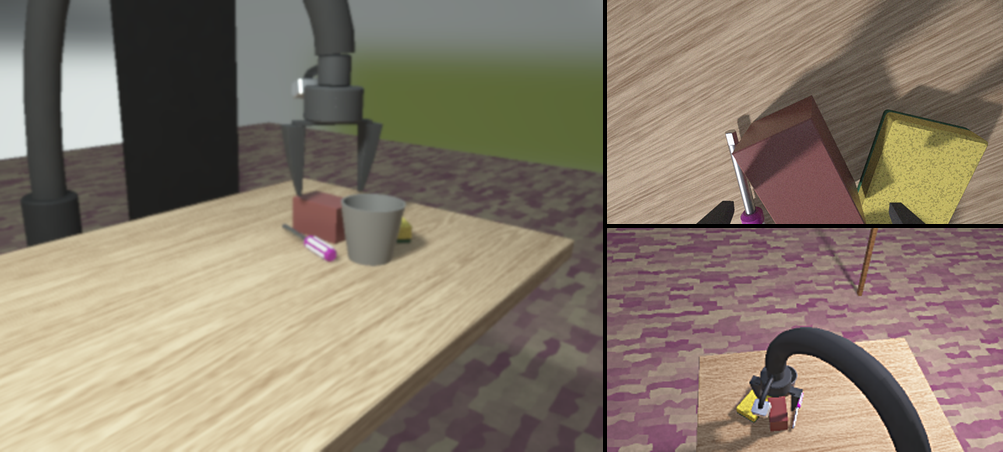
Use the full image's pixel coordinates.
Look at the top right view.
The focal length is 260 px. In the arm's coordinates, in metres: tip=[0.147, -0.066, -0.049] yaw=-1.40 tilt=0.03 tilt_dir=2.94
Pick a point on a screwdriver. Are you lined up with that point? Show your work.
Screwdriver: pixel (750, 210)
Spot straight below the gripper: (811, 197)
Error right in the image ≈ -0.051 m
Error up in the image ≈ -0.043 m
Image right, in the arm's axes = (cos(yaw), sin(yaw)) = (cos(-1.40), sin(-1.40)) = (0.170, -0.985)
Image up, in the arm's axes = (-sin(yaw), cos(yaw)) = (0.985, 0.170)
Move = error right × image right + error up × image up = -0.051 × (0.170, -0.985) + (-0.043) × (0.985, 0.170) = (-0.051, 0.043) m
Goal = tip + move = (0.147, -0.066) + (-0.051, 0.043) = (0.096, -0.023) m
Length of the move = √((-0.051)² + 0.043²) = 0.067 m
Lined up (within 0.02 m)? 0.067 ≥ 0.02, so no
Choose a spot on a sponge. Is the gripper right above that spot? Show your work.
Sponge: pixel (918, 167)
Spot straight below the gripper: (811, 197)
Error right in the image ≈ 0.075 m
Error up in the image ≈ 0.007 m
Image right, in the arm's axes = (cos(yaw), sin(yaw)) = (cos(-1.40), sin(-1.40)) = (0.170, -0.985)
Image up, in the arm's axes = (-sin(yaw), cos(yaw)) = (0.985, 0.170)
Move = error right × image right + error up × image up = 0.075 × (0.170, -0.985) + 0.007 × (0.985, 0.170) = (0.020, -0.073) m
Goal = tip + move = (0.147, -0.066) + (0.020, -0.073) = (0.167, -0.139) m
Length of the move = √(0.020² + (-0.073)²) = 0.076 m
Lined up (within 0.02 m)? 0.076 ≥ 0.02, so no
